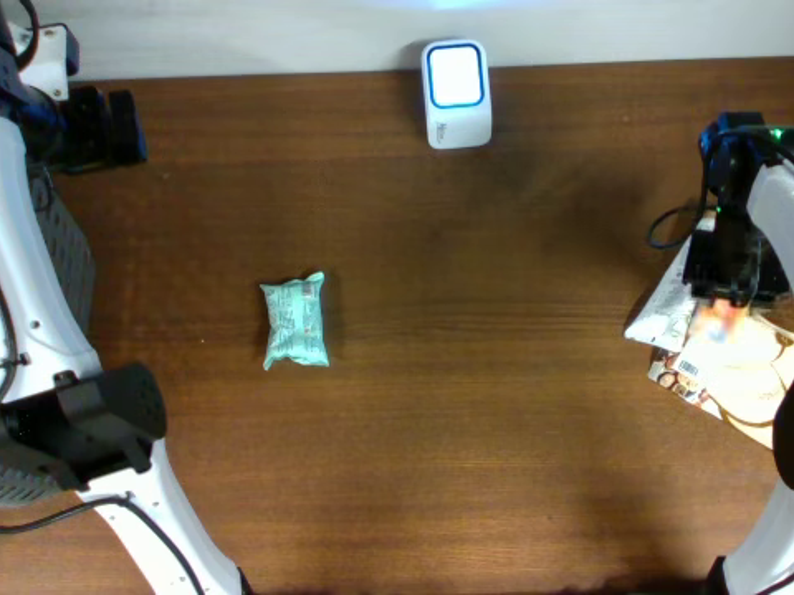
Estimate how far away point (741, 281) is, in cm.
76.1
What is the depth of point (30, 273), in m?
0.48
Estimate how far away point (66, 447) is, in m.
0.54
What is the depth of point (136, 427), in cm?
52.5
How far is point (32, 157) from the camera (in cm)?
60.7
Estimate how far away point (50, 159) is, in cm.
62.6
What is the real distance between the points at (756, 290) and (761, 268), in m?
0.02
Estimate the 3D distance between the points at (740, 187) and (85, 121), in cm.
56.3
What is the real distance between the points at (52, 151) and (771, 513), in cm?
65.3
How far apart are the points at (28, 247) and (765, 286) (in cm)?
64.6
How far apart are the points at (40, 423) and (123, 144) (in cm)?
26.1
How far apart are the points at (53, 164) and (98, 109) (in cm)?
6.0
